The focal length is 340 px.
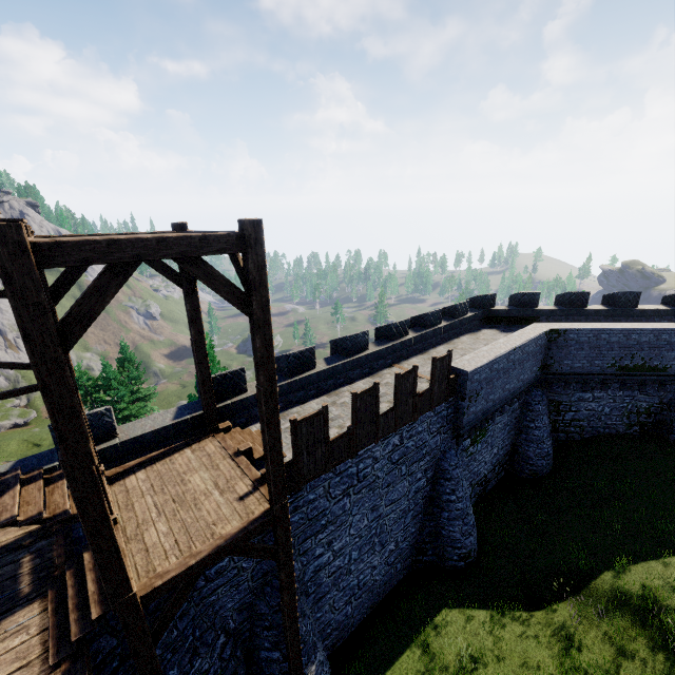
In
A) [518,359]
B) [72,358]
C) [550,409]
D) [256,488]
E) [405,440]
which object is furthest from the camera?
[72,358]

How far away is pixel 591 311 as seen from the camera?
21.4 m

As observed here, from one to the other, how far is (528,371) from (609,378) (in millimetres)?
5348

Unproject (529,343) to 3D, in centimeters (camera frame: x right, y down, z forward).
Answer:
(942, 28, 1652)

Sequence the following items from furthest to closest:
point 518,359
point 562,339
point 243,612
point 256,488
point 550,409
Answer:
point 550,409 > point 562,339 > point 518,359 > point 243,612 > point 256,488

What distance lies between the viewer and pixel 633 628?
11.5 meters

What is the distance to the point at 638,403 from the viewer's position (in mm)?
19422

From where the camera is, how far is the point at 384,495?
40.0 ft

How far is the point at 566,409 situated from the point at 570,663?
12539mm

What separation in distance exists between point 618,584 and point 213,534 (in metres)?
15.3

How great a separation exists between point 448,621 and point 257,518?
10.5 meters

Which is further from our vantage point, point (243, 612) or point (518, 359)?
point (518, 359)

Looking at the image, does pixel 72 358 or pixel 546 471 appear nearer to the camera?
pixel 546 471

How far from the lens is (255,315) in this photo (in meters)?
5.84

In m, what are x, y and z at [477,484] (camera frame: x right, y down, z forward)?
(7.39, 7.79, 17.86)

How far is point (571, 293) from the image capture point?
21.4 meters

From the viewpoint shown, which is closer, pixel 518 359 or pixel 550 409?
pixel 518 359

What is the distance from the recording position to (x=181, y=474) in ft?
28.2

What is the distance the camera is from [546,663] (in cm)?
1102

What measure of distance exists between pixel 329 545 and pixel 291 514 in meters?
2.52

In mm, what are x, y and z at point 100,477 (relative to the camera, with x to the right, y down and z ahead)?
(-4755, 2806, 6777)

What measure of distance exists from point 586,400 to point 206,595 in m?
21.2

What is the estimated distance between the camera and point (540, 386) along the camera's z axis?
19609 mm
